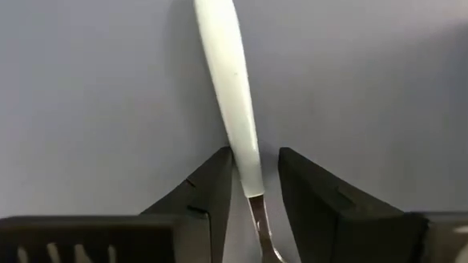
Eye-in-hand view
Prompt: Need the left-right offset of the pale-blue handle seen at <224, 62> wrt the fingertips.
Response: 14 mm left

